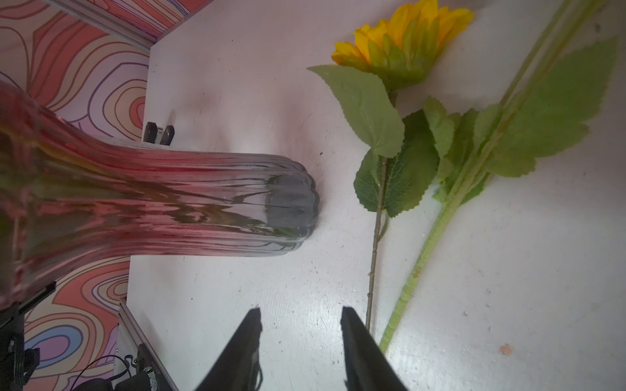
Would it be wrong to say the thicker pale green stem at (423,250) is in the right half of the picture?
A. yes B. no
B.
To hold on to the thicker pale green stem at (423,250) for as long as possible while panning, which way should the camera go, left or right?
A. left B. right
B.
